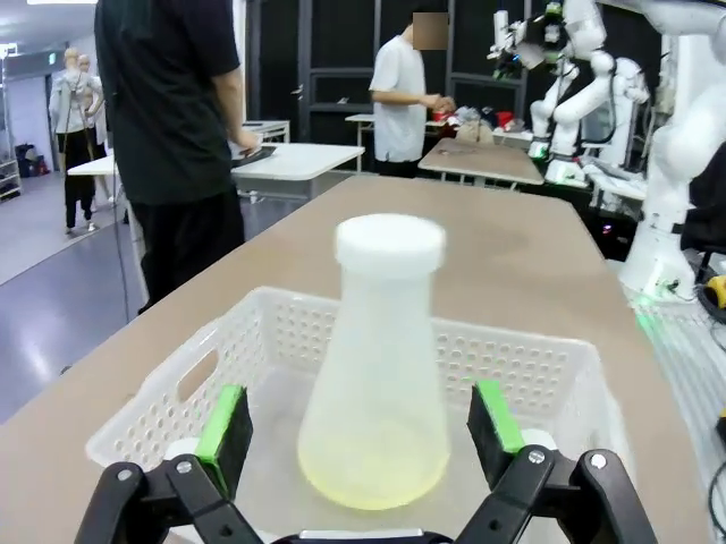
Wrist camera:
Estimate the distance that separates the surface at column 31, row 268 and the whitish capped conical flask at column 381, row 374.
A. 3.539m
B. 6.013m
A. 3.539m
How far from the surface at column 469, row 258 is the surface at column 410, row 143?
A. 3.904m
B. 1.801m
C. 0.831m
B. 1.801m
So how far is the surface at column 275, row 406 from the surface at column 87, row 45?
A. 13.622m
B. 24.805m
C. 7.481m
C. 7.481m
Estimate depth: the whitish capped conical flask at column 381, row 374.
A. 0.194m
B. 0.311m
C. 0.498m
A. 0.194m
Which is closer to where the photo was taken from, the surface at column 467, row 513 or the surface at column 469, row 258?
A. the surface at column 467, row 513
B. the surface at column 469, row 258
A. the surface at column 467, row 513
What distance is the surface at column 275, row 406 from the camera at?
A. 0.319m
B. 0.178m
A. 0.319m
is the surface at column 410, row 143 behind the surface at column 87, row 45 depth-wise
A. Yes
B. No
B. No
